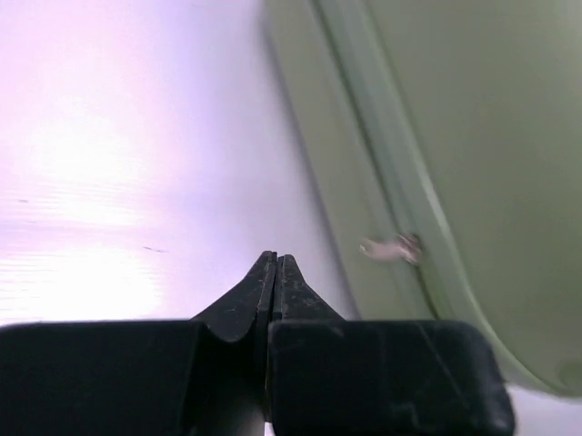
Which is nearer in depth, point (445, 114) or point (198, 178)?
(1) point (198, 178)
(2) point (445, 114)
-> 2
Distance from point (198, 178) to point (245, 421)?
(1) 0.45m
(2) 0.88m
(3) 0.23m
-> 3
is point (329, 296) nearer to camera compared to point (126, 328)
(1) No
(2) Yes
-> 1
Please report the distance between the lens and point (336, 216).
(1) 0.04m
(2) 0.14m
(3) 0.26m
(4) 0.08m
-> 3
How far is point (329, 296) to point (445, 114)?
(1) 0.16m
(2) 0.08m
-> 1
